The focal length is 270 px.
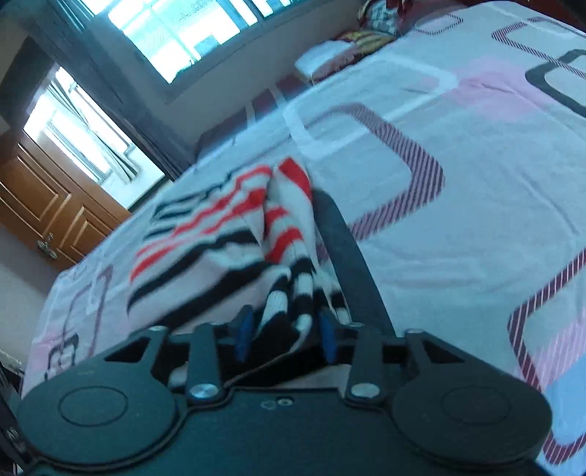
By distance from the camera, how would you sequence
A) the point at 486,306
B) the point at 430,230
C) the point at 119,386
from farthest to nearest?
the point at 430,230
the point at 486,306
the point at 119,386

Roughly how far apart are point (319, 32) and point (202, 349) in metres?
2.029

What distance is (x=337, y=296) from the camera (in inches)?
7.44

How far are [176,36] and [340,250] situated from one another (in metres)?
2.172

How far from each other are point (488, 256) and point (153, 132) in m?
1.985

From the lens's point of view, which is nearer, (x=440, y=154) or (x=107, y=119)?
(x=440, y=154)

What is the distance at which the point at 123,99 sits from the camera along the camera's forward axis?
53.82 inches

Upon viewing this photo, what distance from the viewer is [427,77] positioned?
29.7 cm

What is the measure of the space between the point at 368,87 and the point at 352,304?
1.167 ft

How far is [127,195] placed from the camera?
10.751 ft

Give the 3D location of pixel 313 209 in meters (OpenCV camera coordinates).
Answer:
(0.022, -0.040, 0.259)

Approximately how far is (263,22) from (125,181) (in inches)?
114.48

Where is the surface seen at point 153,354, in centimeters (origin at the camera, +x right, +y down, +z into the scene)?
(-4.2, 3.1, 7.1)

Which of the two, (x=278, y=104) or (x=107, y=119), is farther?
(x=107, y=119)

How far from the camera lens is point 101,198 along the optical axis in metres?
2.046

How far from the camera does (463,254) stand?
158 millimetres

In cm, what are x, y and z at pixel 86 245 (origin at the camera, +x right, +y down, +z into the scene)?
(-163.3, -4.4, 174.0)

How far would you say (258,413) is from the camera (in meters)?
0.052

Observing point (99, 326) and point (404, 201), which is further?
point (99, 326)

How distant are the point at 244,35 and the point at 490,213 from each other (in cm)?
193.3

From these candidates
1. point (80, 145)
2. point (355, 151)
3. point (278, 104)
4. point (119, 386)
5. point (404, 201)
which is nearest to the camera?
point (119, 386)

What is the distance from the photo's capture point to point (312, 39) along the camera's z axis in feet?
4.708

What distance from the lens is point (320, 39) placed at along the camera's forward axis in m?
1.435
